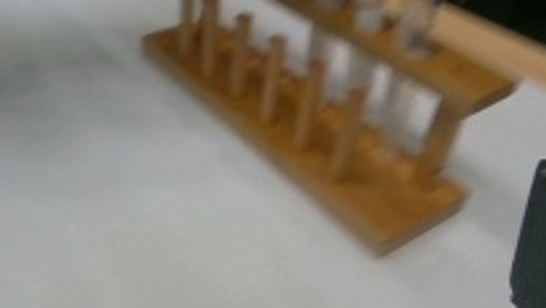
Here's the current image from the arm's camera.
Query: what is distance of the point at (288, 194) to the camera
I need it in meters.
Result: 0.326 metres.
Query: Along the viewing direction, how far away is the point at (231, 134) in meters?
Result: 0.362 metres.
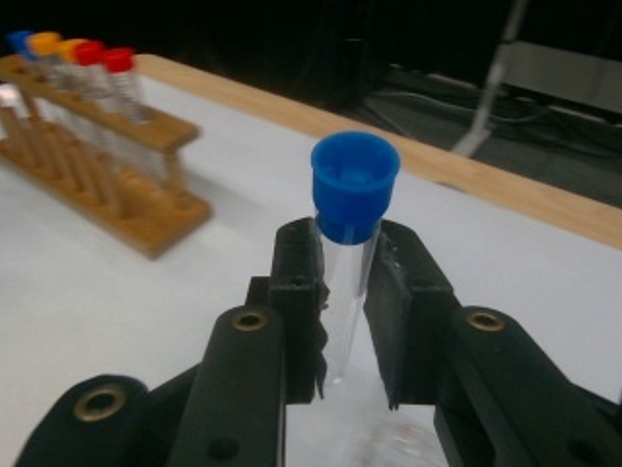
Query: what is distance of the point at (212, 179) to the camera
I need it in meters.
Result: 0.399 metres.
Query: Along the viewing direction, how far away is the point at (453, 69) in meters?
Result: 2.051 metres.
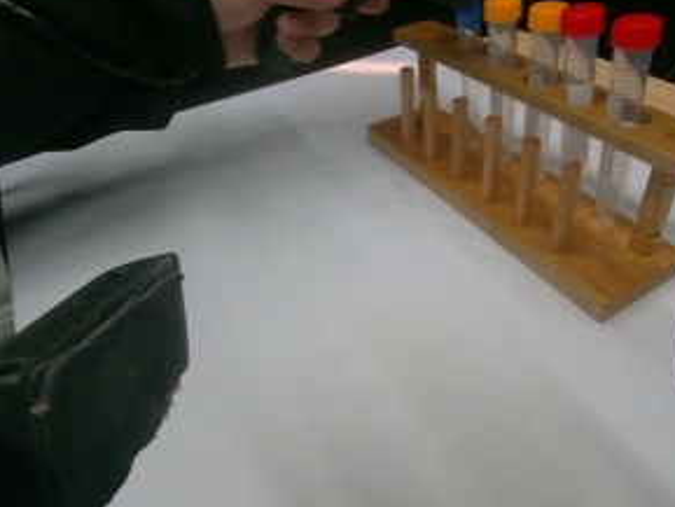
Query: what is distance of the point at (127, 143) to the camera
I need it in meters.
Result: 0.472 metres.
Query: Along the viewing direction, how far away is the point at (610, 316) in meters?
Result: 0.257 metres.
